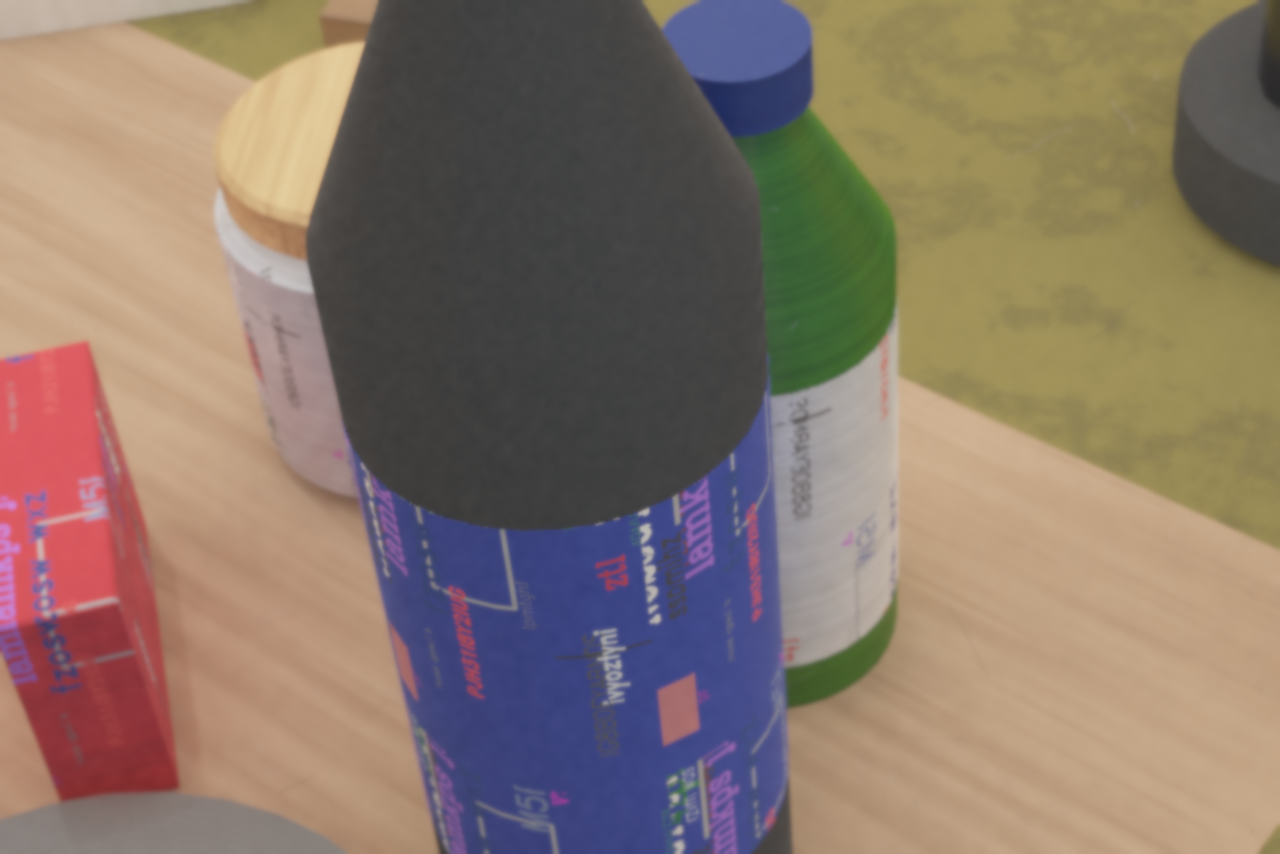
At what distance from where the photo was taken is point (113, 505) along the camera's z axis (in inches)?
21.25

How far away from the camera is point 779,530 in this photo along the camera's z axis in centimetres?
51.0

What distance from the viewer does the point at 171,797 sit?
1.728 ft

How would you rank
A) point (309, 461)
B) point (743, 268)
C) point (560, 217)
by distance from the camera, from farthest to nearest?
point (309, 461), point (743, 268), point (560, 217)

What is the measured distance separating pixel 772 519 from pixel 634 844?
70mm

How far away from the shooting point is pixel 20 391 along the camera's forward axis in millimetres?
555

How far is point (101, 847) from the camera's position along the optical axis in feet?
1.711

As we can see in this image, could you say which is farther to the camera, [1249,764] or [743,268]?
[1249,764]

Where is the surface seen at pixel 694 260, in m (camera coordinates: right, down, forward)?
(0.009, -0.026, 0.371)

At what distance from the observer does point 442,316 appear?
0.365m

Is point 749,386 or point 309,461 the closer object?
point 749,386

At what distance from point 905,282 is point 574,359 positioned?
0.308 m

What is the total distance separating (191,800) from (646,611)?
164 millimetres

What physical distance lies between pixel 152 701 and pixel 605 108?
229mm

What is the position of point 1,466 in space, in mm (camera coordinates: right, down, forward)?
(-145, 9, 536)

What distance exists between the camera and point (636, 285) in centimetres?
36.5

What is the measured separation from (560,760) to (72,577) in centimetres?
13.6

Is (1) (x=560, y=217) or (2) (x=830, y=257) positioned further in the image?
(2) (x=830, y=257)

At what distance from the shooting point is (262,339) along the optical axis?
583 mm

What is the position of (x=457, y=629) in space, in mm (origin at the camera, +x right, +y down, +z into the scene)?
(-32, 36, 414)

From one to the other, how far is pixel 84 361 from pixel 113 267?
0.136m

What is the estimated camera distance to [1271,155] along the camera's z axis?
2.075 feet

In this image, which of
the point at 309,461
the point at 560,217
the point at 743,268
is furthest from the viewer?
the point at 309,461
